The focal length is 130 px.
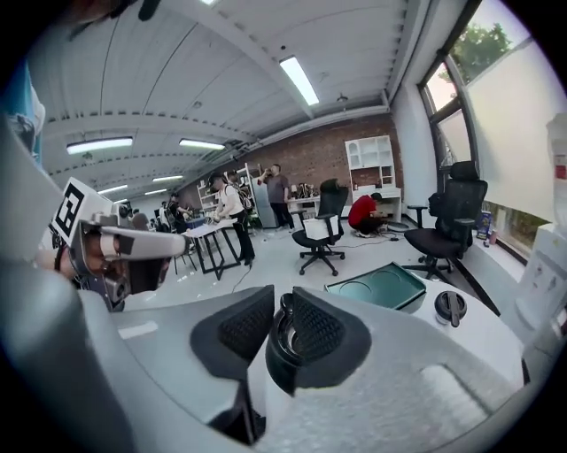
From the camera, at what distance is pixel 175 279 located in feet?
6.224

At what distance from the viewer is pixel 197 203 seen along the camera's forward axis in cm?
526.9

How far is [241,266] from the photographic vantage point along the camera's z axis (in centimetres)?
203.9

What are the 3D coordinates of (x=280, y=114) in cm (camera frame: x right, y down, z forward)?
(-8.3, -251.8, 261.6)

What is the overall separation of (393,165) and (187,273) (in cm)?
470.2

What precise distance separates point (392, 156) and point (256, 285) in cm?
353.4

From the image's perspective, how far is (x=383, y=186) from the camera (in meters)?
2.558

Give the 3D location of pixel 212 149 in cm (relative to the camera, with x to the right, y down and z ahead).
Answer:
(-219.7, -222.6, 351.6)

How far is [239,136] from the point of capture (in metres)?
3.185

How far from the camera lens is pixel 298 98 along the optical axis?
187.2 centimetres

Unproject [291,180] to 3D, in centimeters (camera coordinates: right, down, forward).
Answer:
(22.3, -119.8, 365.6)

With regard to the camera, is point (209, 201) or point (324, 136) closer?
point (324, 136)

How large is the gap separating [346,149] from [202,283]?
12.476 feet

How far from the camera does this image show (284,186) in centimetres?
304.2

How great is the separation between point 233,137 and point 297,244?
314.5cm

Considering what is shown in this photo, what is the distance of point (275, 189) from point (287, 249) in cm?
146.3

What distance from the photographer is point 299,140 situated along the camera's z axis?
321.6 cm

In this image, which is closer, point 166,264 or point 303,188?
point 166,264

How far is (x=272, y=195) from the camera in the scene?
3.097m

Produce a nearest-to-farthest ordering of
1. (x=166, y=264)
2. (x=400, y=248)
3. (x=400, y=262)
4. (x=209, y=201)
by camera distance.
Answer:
(x=166, y=264), (x=400, y=262), (x=400, y=248), (x=209, y=201)

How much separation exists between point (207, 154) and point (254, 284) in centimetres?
431.0

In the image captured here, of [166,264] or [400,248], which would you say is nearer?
[166,264]

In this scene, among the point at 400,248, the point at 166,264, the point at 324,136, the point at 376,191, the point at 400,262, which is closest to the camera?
the point at 166,264
